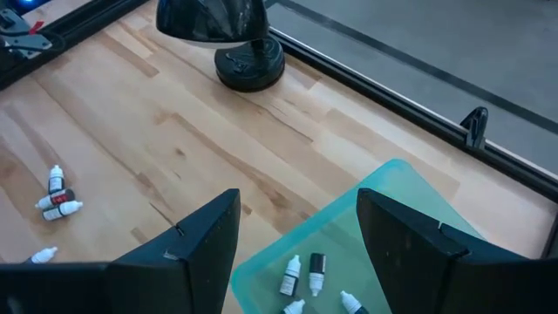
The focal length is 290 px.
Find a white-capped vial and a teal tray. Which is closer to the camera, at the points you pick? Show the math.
White-capped vial: pixel (289, 283), depth ≈ 34.1 cm
Teal tray: pixel (328, 235), depth ≈ 37.9 cm
Compare the depths: 34.1 < 37.9
Closer: white-capped vial
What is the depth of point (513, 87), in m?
1.640
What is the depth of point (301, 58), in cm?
53.7
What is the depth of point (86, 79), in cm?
53.5
